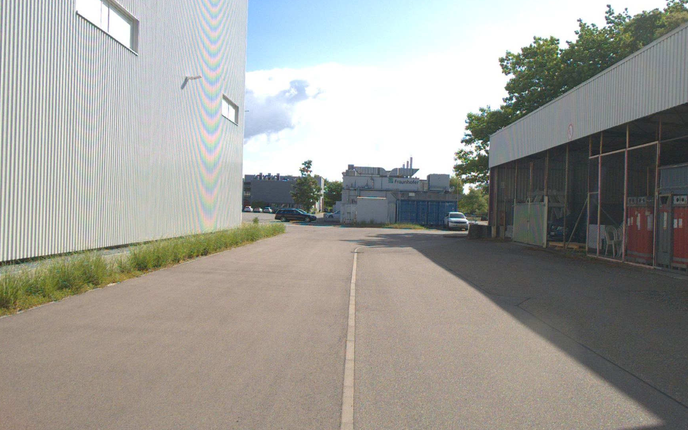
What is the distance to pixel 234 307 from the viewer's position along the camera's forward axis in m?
9.74

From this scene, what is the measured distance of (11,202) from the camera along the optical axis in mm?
12729

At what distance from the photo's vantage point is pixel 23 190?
13157 mm

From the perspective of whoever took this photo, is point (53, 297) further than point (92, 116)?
No

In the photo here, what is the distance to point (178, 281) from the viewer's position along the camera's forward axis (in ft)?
41.0

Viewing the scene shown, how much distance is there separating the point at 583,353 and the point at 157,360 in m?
4.44

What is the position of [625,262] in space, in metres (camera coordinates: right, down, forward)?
(8.09, 1.30, 18.29)

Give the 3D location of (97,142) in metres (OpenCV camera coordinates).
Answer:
(-6.38, -1.79, 16.73)

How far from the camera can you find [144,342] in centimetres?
716

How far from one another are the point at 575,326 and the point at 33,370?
6.45 metres

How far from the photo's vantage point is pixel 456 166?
153ft

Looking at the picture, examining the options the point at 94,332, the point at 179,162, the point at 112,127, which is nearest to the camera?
the point at 94,332

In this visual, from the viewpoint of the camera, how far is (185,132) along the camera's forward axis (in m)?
24.9

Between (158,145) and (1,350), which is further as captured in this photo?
(158,145)

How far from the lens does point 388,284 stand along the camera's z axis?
1345 centimetres

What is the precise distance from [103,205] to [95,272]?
7219 millimetres

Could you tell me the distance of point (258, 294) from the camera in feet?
37.1

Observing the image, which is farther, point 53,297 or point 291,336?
point 53,297

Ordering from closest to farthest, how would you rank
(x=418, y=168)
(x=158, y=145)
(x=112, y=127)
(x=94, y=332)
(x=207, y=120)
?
(x=94, y=332) < (x=112, y=127) < (x=158, y=145) < (x=207, y=120) < (x=418, y=168)

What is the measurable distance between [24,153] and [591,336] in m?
11.2

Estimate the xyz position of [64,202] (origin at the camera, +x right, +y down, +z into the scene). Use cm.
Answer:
(-648, -27, 1501)

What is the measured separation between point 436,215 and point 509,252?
41.7 metres

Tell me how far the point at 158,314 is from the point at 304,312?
2.09 metres
